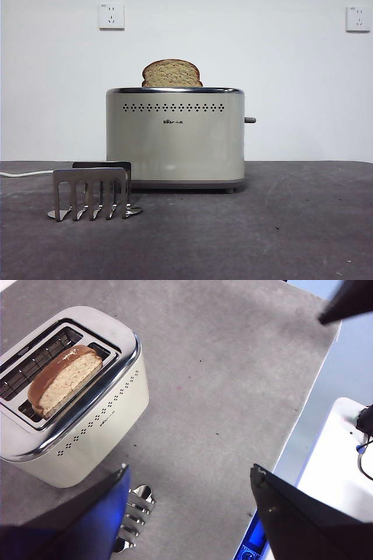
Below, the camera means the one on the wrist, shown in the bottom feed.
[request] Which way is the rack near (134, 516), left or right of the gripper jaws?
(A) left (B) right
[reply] A
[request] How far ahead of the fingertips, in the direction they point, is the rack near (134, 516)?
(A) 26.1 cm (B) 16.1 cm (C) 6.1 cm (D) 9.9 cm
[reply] A
